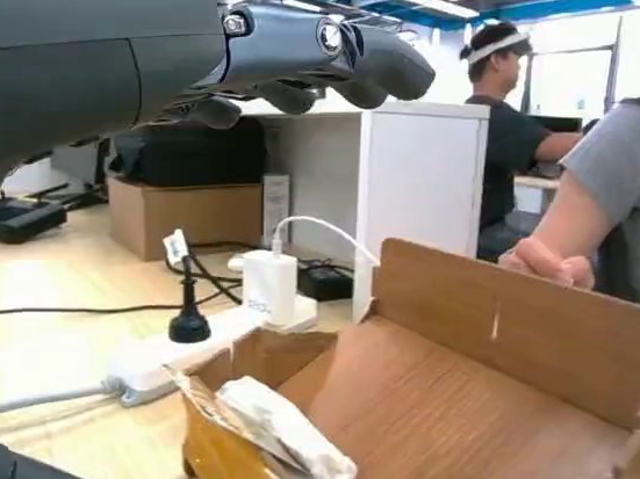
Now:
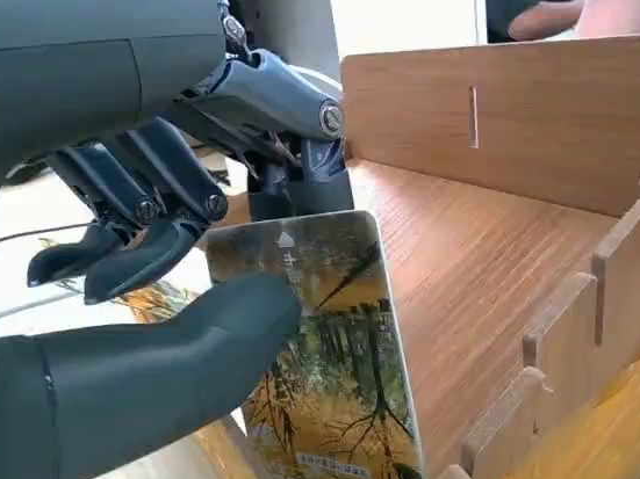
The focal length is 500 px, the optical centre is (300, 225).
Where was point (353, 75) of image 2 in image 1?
[390, 254]
